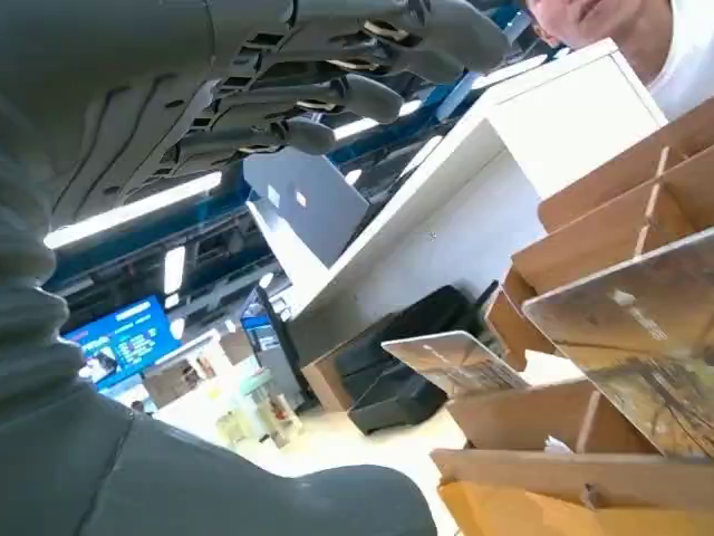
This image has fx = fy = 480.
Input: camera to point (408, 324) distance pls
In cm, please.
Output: 73.6 centimeters
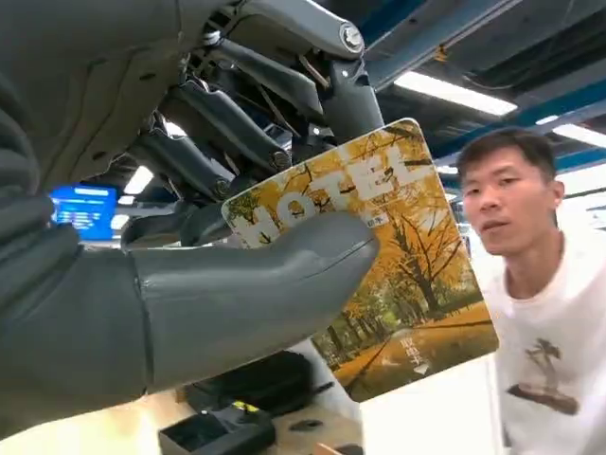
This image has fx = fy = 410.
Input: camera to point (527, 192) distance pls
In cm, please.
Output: 58.6 centimeters
